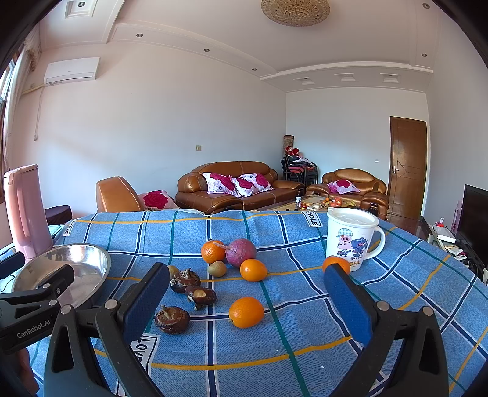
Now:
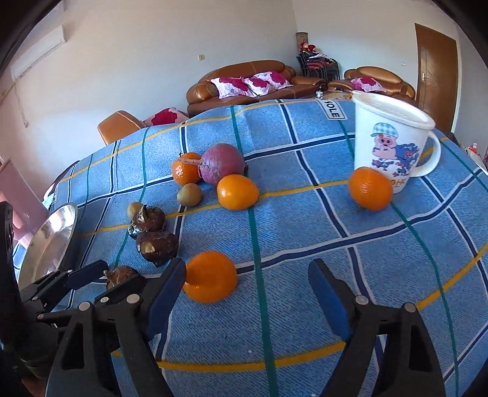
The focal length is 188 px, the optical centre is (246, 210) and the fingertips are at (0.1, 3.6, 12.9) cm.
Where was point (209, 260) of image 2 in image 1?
[249, 300]
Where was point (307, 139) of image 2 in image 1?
[295, 240]
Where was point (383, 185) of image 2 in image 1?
[344, 266]
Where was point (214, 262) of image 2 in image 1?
[253, 301]
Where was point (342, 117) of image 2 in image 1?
[319, 225]
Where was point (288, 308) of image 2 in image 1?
[295, 326]
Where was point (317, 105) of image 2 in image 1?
[303, 217]
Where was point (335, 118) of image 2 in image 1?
[314, 226]
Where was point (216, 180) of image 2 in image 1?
[238, 261]
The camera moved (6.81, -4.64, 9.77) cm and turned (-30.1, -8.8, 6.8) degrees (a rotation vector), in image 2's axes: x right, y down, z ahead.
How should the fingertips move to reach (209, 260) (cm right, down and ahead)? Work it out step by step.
Match in image 1: (249, 300)
Lens distortion: small
With the camera's turn undone = (249, 300) rotated by (30.1, 8.8, -6.8) degrees = (281, 193)
Parallax in x = 281 − 209 = 72 px
Pixels from centre = 281 − 246 = 35 px
Depth = (focal length × move right − pixels from centre × move ahead) / parallax = (188 × 6.81 − 35 × 9.77) / 72 = (1280.28 − 341.95) / 72 = 938.33 / 72 = 13.0 cm
Right of the camera = (x − centre x) × depth / focal length = (209 − 246) × 13.0 / 188 = -2.6 cm
Down from the camera = (y − centre y) × depth / focal length = (260 − 210) × 13.0 / 188 = 3.5 cm
Offset = (right, down, depth) − fingertips = (-2.6, 3.5, 13.0) − (0.1, 3.6, 12.9) = (-2.7, -0.1, 0.1) cm
Between the fingers? maybe
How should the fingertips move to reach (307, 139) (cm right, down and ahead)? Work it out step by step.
Match in image 1: (295, 240)
Lens distortion: too large to triangulate
Estimated depth ≈ 23.9 cm
Right of the camera ≈ 8.6 cm
Down from the camera ≈ -9.9 cm
Offset = (right, down, depth) − fingertips = (8.6, -9.9, 23.9) − (0.1, 3.6, 12.9) = (8.5, -13.5, 11.0) cm
Between the fingers? no
